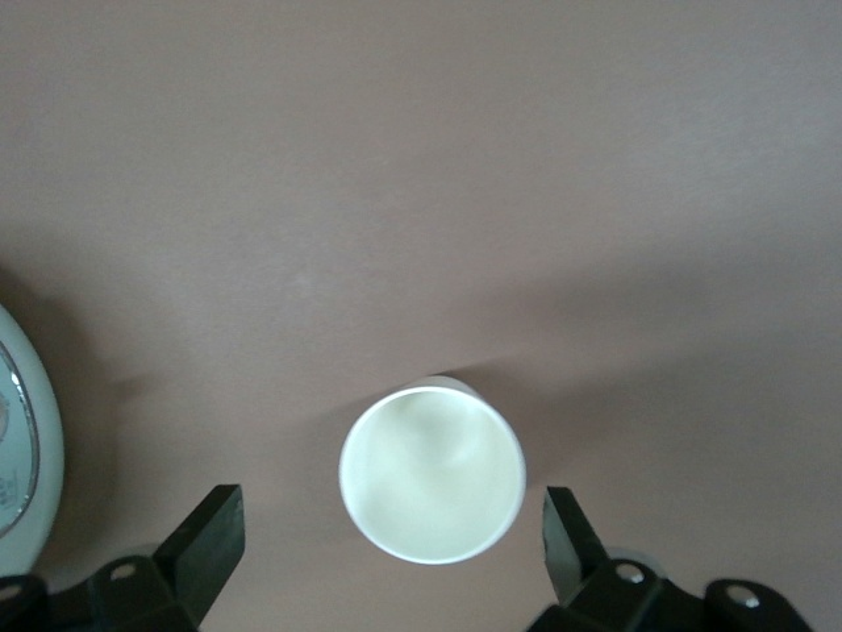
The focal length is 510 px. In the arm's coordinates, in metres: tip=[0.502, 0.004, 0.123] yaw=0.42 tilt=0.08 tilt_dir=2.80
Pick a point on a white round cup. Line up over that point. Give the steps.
White round cup: at (430, 461)
Spot straight below the gripper: (420, 425)
Error right in the image ≈ 0.006 m
Error up in the image ≈ -0.019 m
Image right, in the arm's axes = (cos(yaw), sin(yaw)) = (cos(0.42), sin(0.42)) = (0.913, 0.408)
Image up, in the arm's axes = (-sin(yaw), cos(yaw)) = (-0.408, 0.913)
Move = error right * image right + error up * image up = 0.006 * (0.913, 0.408) + (-0.019) * (-0.408, 0.913) = (0.013, -0.015) m
New position = tip + move = (0.502, 0.004) + (0.013, -0.015) = (0.515, -0.011) m
Distance to move = sqrt(0.013^2 + (-0.015)^2) = 0.01985 m
Lined up before the move (within 0.02 m)? 0.01985 < 0.02, so yes
